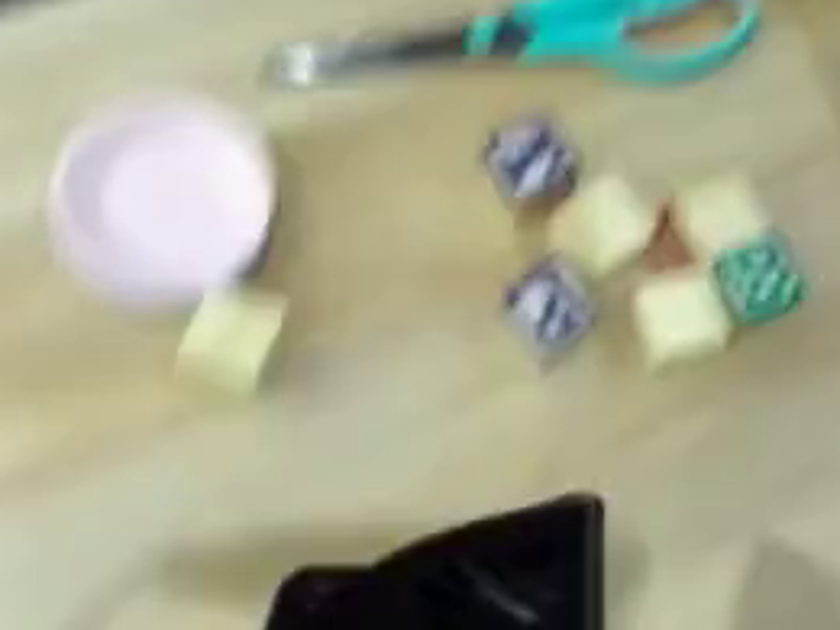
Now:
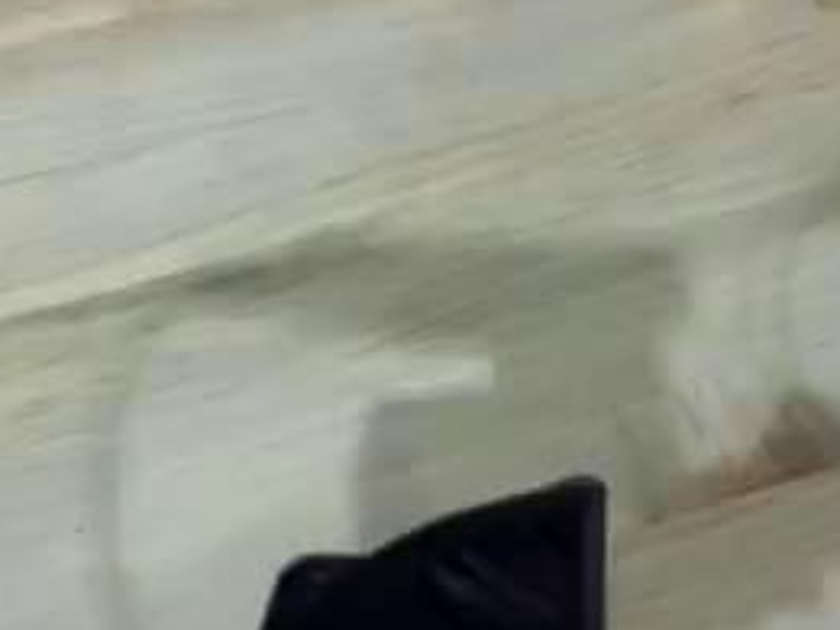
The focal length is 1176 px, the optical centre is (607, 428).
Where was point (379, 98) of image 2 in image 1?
[188, 537]
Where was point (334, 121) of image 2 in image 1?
[143, 568]
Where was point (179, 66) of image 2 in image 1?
out of view
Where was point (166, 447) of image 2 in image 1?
out of view
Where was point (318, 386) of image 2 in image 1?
out of view
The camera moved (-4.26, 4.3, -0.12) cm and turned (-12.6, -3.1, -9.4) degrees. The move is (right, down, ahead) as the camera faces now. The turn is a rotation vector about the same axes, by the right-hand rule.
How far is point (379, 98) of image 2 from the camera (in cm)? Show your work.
Match in image 1: (188, 537)
Lens distortion: small
With the camera's turn undone = (188, 537) rotated by (12.6, 3.1, 9.4) degrees = (264, 214)
Shift in y = 214 − 98 = 116 px
Pixels from centre = 214 − 428 = -214 px
Depth = (focal length × move down − pixels from centre × move ahead) ÷ shift = (1176 × 4.3 − (-214) × (-0.12)) ÷ 116 = (5056.8 − 25.68) ÷ 116 = 5031.12 ÷ 116 = 43.4 cm
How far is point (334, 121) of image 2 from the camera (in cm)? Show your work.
Match in image 1: (143, 568)
Lens distortion: small
With the camera's turn undone = (143, 568) rotated by (12.6, 3.1, 9.4) degrees = (218, 238)
Shift in y = 238 − 121 = 117 px
Pixels from centre = 238 − 428 = -190 px
Depth = (focal length × move down − pixels from centre × move ahead) ÷ shift = (1176 × 4.3 − (-190) × (-0.12)) ÷ 117 = (5056.8 − 22.8) ÷ 117 = 5034 ÷ 117 = 43.0 cm
